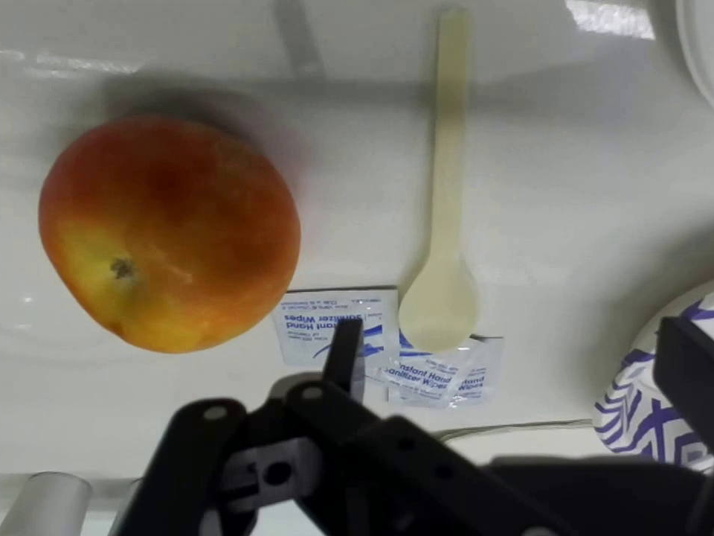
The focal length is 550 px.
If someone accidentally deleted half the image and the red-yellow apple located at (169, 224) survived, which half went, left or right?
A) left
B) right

B

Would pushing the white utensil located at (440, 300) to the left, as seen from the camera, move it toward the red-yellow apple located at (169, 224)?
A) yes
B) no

A

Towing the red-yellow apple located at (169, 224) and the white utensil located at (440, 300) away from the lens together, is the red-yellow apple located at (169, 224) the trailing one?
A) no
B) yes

B

